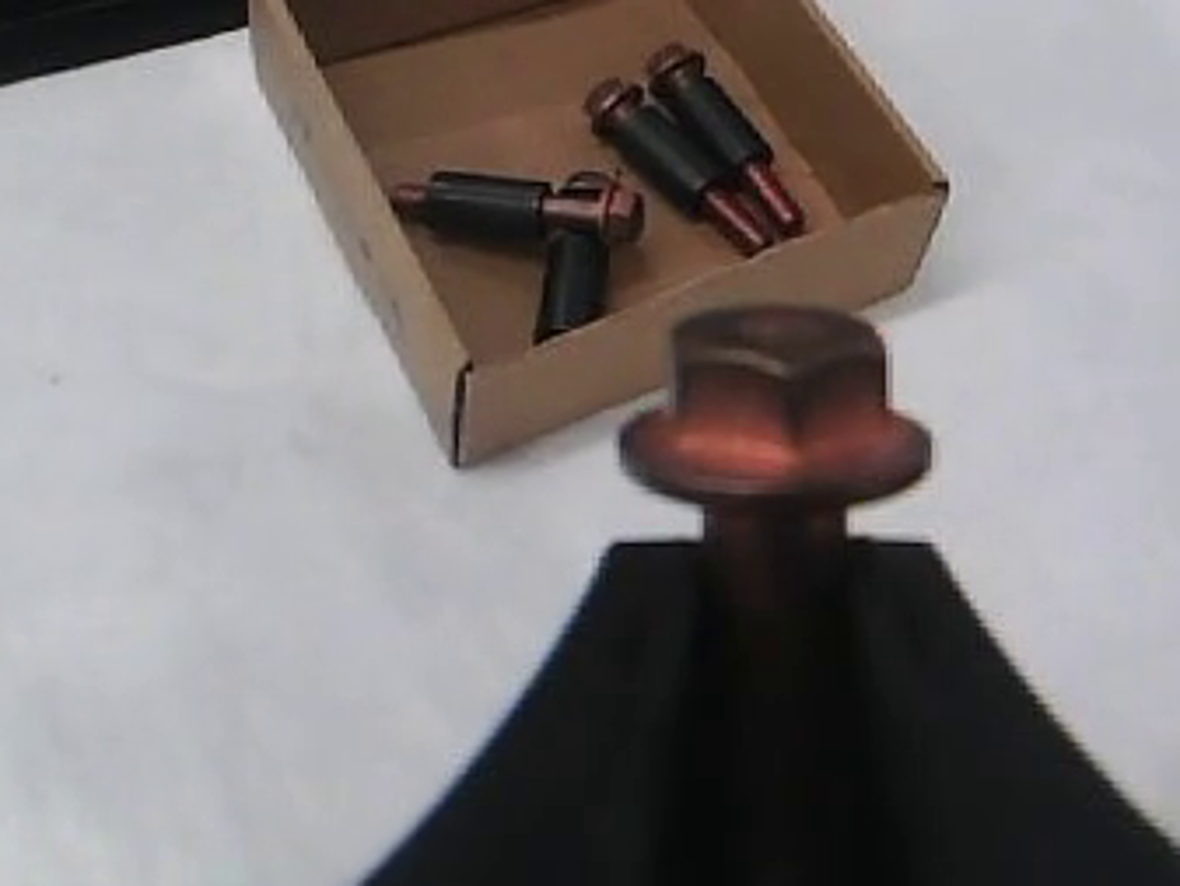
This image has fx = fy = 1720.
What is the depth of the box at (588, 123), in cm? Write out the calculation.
Actual size ≈ 15.6 cm
Opposite edges: (333, 227), (829, 26)
Apparent size = √((829 − 333)² + (227 − 26)²) = 535 px
Distance = focal length × actual size ÷ apparent size = 1720 × 15.6 ÷ 535 = 50.2 cm
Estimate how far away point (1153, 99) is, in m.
0.59
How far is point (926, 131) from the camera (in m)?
0.56
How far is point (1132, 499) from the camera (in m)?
0.49
